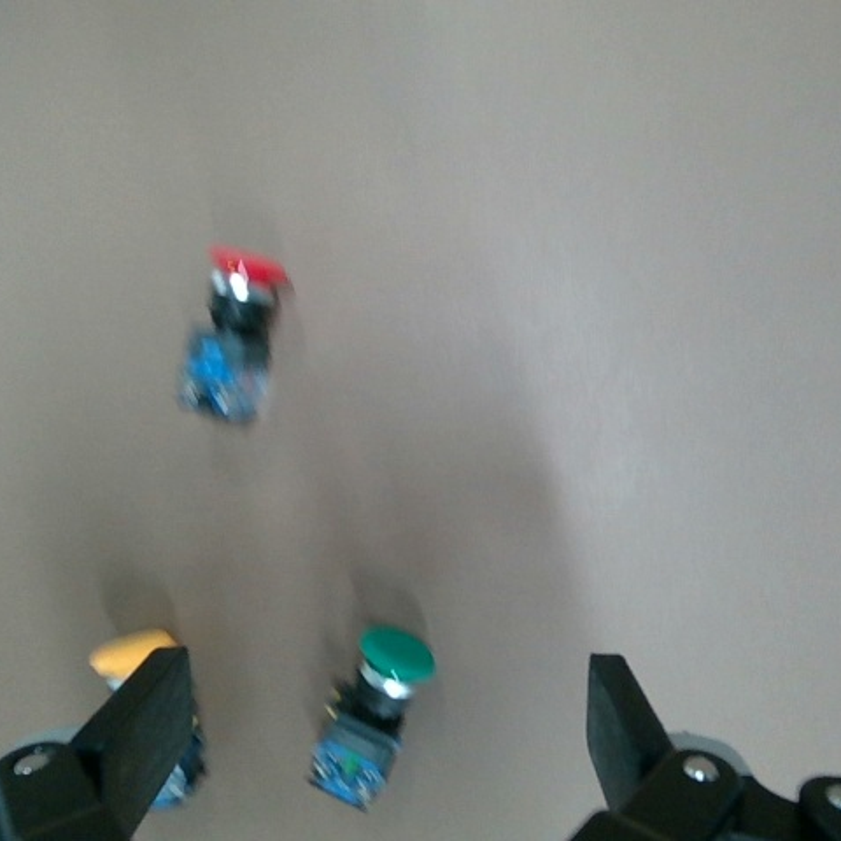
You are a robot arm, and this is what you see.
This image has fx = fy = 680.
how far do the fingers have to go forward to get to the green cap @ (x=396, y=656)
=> approximately 15.8 centimeters
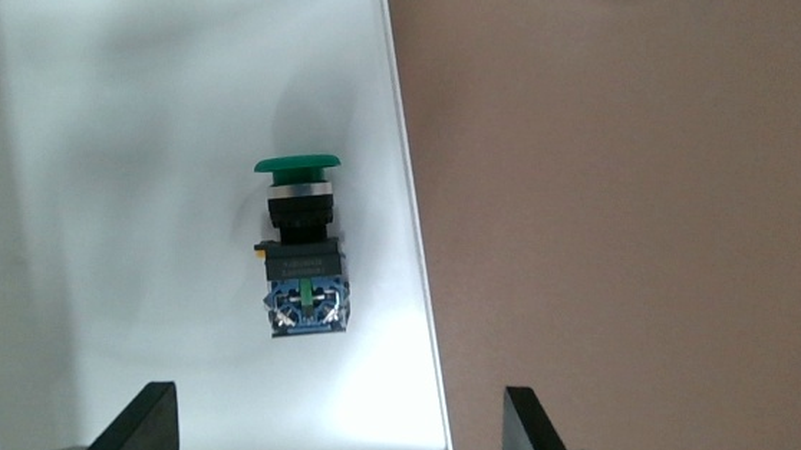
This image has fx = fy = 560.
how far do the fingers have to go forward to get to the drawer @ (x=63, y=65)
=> approximately 12.3 centimeters
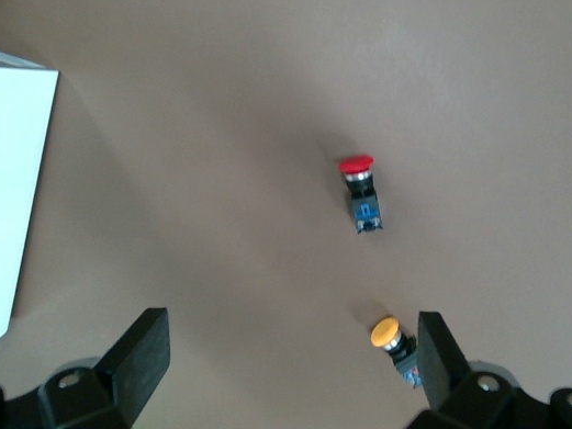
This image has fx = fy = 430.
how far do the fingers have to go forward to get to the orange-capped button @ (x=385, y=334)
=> approximately 31.0 centimeters
